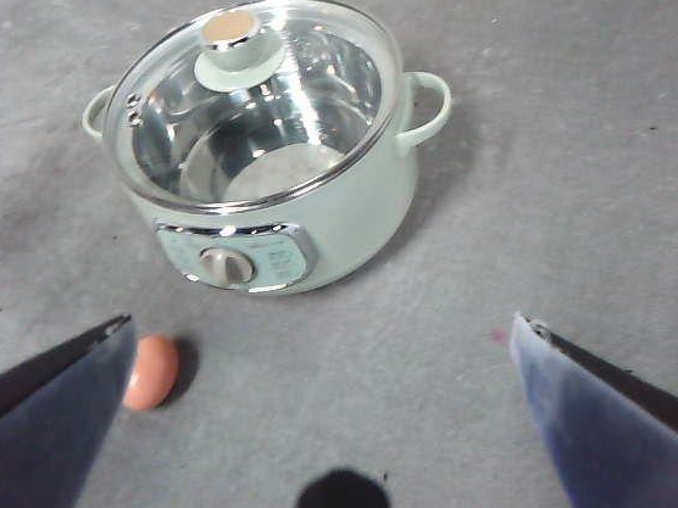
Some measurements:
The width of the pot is 236 millimeters.
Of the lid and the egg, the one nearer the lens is the egg.
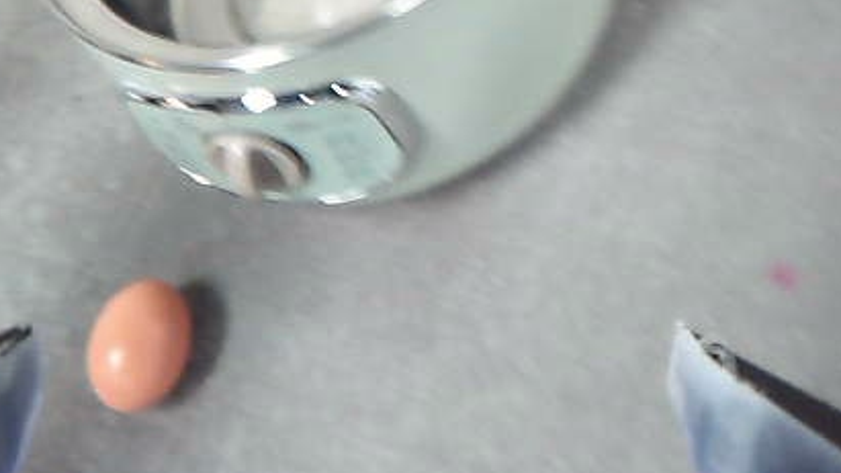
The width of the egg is 45 millimeters.
